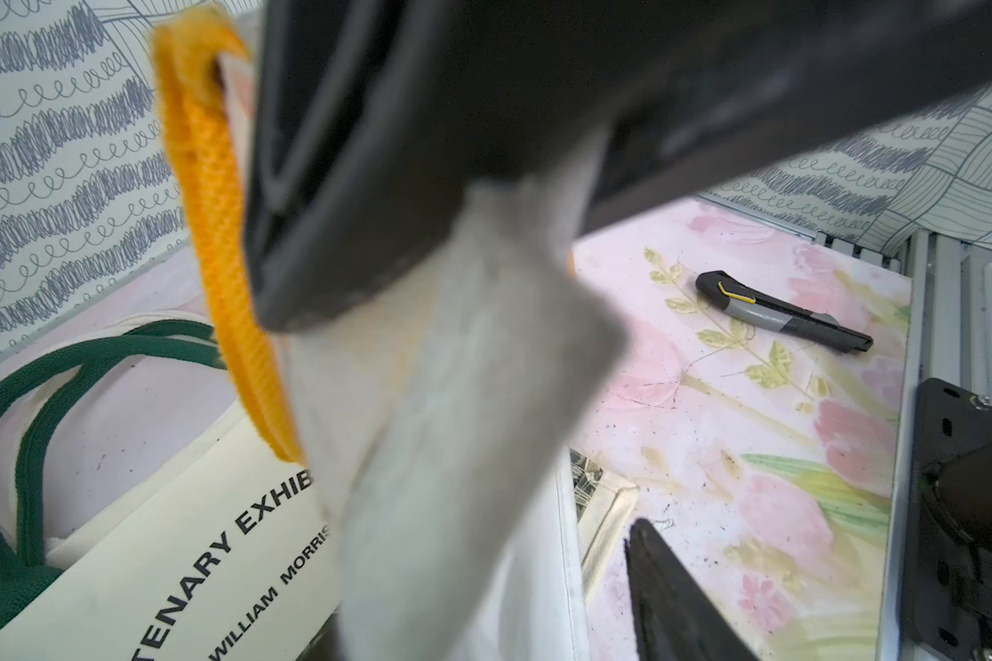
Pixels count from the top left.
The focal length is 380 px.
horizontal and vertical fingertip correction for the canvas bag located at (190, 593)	Left by 20.9 cm and down by 15.7 cm.
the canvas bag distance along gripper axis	7.8 cm.
